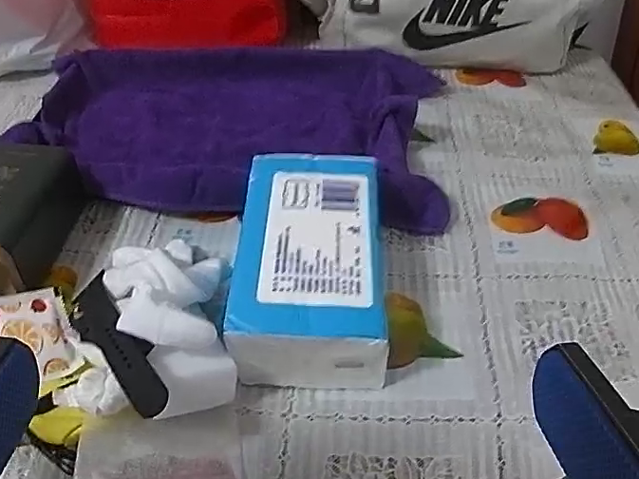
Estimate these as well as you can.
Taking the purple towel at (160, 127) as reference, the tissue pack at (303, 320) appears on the right side in the photo.
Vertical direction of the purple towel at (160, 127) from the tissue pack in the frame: up
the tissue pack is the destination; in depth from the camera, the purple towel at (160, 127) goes closer
